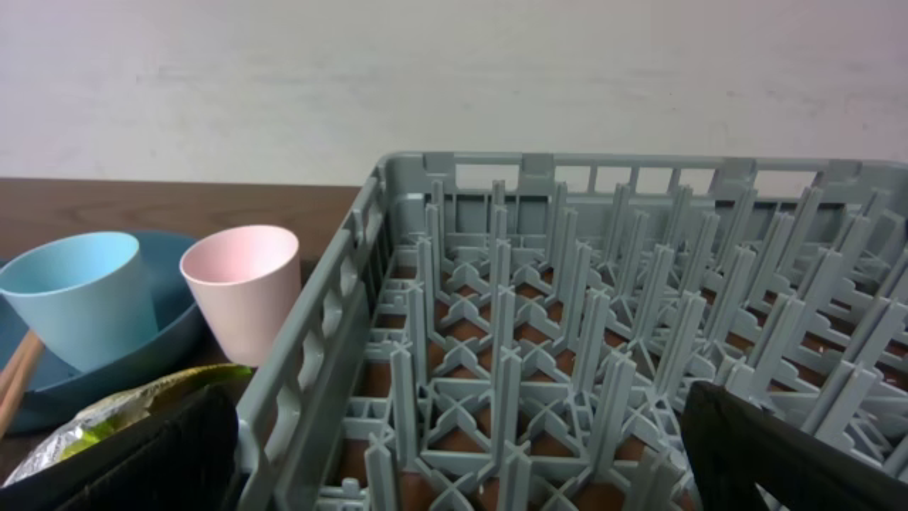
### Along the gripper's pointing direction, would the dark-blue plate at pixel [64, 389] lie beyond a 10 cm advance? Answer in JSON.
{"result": true}

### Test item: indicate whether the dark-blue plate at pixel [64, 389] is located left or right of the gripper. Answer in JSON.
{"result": "left"}

